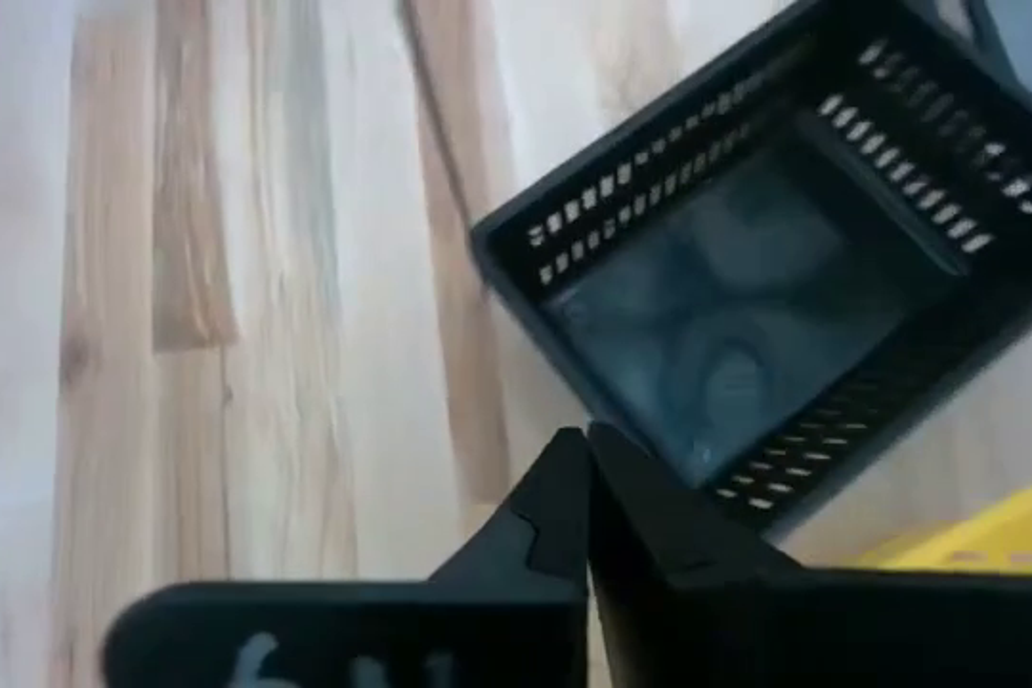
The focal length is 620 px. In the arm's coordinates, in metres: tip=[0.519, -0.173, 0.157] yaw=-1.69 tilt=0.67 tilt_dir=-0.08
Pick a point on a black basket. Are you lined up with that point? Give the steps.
Black basket: pixel (774, 264)
Going straight down, the gripper lands at: (557, 506)
Gap right in the image ≈ 0.093 m
Gap up in the image ≈ 0.098 m
Image right, in the arm's axes = (cos(yaw), sin(yaw)) = (cos(-1.69), sin(-1.69)) = (-0.119, -0.993)
Image up, in the arm's axes = (-sin(yaw), cos(yaw)) = (0.993, -0.119)
Move = gap right × image right + gap up × image up = 0.093 × (-0.119, -0.993) + 0.098 × (0.993, -0.119) = (0.086, -0.104) m
Goal = tip + move = (0.519, -0.173) + (0.086, -0.104) = (0.605, -0.277) m
Length of the move = √(0.086² + (-0.104)²) = 0.135 m
Lined up (within 0.02 m)? 0.135 ≥ 0.02, so no
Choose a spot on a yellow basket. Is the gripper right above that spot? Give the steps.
Yellow basket: pixel (1017, 524)
Going straight down, the gripper lands at: (557, 506)
Gap right in the image ≈ 0.130 m
Gap up in the image ≈ -0.011 m
Image right, in the arm's axes = (cos(yaw), sin(yaw)) = (cos(-1.69), sin(-1.69)) = (-0.119, -0.993)
Image up, in the arm's axes = (-sin(yaw), cos(yaw)) = (0.993, -0.119)
Move = gap right × image right + gap up × image up = 0.130 × (-0.119, -0.993) + (-0.011) × (0.993, -0.119) = (-0.026, -0.128) m
Goal = tip + move = (0.519, -0.173) + (-0.026, -0.128) = (0.493, -0.301) m
Length of the move = √((-0.026)² + (-0.128)²) = 0.131 m
Lined up (within 0.02 m)? 0.131 ≥ 0.02, so no
